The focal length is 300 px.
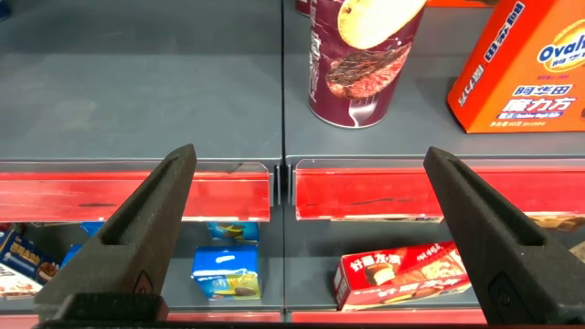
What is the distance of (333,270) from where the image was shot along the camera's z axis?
57.3cm

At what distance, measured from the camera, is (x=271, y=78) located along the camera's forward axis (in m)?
0.27

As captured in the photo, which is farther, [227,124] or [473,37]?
[473,37]

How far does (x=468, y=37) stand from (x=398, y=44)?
0.20 metres

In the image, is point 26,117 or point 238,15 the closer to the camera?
point 26,117

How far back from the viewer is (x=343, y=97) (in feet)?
0.70

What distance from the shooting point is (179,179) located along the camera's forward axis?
0.10 meters

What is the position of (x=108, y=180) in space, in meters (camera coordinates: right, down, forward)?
(-0.131, 0.011, 0.213)

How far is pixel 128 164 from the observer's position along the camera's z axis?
21.5 centimetres

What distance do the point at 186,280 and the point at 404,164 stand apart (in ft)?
1.62

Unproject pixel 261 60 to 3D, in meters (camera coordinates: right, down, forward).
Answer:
(-0.028, -0.102, 0.290)

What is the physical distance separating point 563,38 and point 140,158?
0.28 m

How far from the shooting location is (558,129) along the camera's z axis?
8.97 inches

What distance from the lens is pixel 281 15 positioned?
0.34 meters

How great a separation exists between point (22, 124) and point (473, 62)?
0.35 meters

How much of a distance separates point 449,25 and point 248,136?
0.896 feet

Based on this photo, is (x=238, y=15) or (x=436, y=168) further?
(x=238, y=15)

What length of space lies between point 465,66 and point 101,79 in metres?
0.31

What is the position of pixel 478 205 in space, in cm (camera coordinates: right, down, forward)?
(5.7, 1.2, 9.0)

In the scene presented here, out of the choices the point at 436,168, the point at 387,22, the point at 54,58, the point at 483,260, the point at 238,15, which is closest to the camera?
the point at 483,260

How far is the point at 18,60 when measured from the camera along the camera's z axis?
0.29 metres

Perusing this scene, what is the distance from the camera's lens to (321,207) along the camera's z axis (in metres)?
0.22

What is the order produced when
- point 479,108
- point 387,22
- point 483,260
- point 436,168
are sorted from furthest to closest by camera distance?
point 479,108 > point 387,22 > point 436,168 > point 483,260
